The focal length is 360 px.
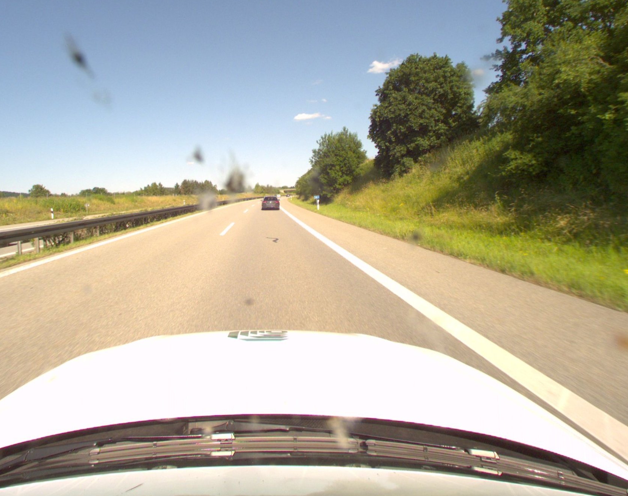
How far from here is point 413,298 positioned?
5676mm

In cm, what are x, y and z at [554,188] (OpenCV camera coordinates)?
(808, -214, 1402)

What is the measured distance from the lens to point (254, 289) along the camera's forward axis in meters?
5.94

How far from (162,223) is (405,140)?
20.9 meters

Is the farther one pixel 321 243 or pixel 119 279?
pixel 321 243

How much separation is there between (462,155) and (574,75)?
11105 millimetres

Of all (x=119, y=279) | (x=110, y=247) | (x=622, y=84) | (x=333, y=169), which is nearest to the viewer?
(x=119, y=279)

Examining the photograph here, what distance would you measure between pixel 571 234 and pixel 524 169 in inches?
168

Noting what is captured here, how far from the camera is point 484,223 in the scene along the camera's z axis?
579 inches

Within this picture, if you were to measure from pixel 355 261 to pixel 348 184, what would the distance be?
38.0 m

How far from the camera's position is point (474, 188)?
1796 centimetres

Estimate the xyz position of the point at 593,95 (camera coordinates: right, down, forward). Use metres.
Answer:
(8.61, -4.81, 12.53)

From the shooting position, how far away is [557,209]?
42.1ft

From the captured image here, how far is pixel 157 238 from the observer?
12.2 meters

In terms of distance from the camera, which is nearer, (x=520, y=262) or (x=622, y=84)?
(x=520, y=262)

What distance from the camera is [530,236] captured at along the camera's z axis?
1230 centimetres

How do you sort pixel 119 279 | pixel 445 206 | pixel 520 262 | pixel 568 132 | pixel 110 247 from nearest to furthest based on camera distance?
pixel 119 279 → pixel 520 262 → pixel 110 247 → pixel 568 132 → pixel 445 206

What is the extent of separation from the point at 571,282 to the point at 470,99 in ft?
100

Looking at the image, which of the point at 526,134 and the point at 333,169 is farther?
the point at 333,169

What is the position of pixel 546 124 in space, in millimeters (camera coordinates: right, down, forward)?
(8712, -4770, 15108)

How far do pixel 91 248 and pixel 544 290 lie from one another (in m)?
10.6

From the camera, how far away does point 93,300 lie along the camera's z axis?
16.3 ft

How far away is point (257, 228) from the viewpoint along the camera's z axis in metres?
16.4
